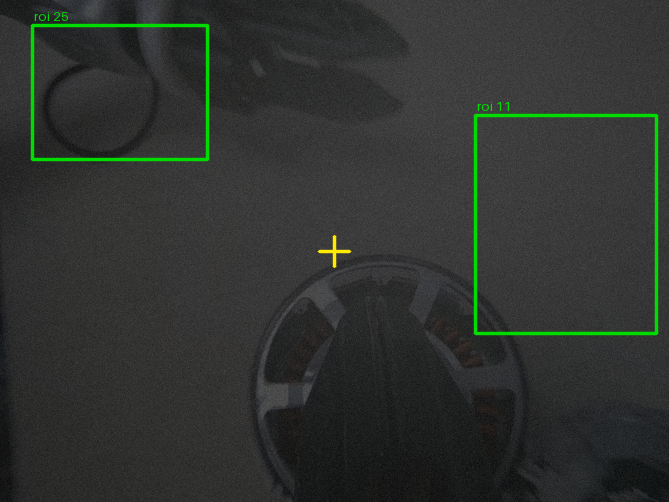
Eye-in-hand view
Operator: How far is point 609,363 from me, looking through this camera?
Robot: The depth is 143mm.
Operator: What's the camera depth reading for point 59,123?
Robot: About 243mm.
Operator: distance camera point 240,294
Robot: About 170mm.
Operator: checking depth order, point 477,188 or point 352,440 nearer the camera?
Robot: Point 352,440 is closer.
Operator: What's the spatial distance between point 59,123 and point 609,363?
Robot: Approximately 301mm.
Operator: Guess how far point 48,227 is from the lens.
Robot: 198mm.
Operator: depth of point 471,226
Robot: Estimated at 186mm.
